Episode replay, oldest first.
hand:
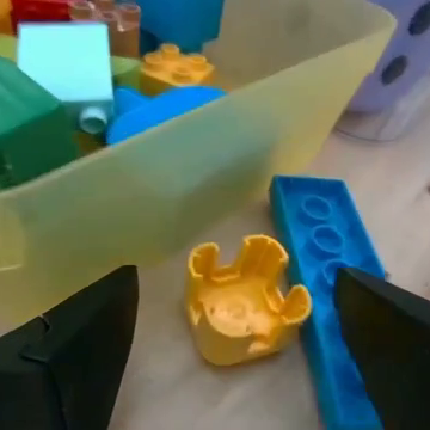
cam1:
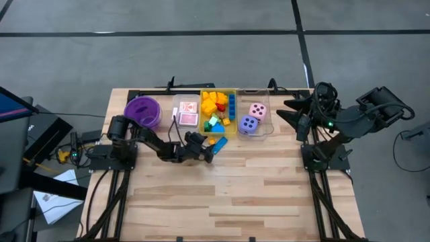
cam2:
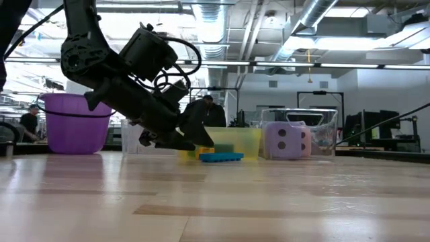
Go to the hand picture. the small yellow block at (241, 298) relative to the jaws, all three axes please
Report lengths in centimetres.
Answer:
0.2 cm to the right, 1.2 cm down, 1.3 cm forward
